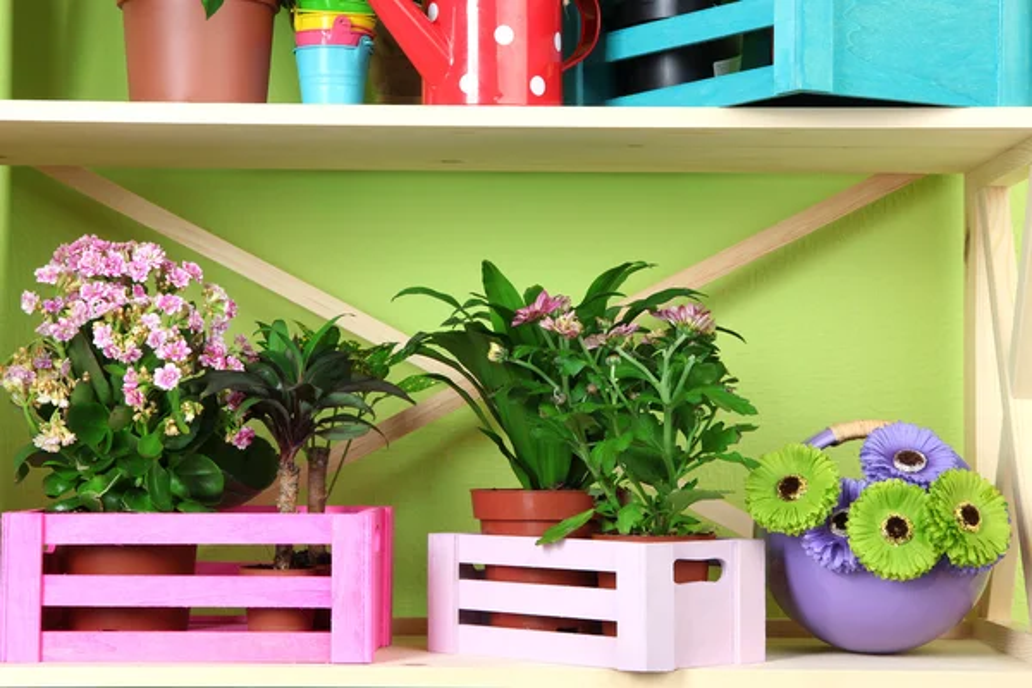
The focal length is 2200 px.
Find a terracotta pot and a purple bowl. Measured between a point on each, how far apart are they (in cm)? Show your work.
Terracotta pot: at (534, 525), depth ≈ 196.1 cm
Purple bowl: at (867, 601), depth ≈ 195.3 cm
Difference in the image plane ≈ 30.3 cm
Depth difference = 196.1 − 195.3 = 0.8 cm
Straight-line distance = √(difference in the image plane² + depth difference²) = √(30.3² + 0.8²) = 30.3 cm
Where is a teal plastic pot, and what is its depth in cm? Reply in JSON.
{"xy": [334, 73], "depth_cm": 201.2}
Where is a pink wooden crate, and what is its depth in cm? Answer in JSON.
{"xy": [632, 602], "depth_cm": 187.4}
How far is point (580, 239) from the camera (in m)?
2.27
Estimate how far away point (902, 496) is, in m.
1.93
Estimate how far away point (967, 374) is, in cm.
220.5
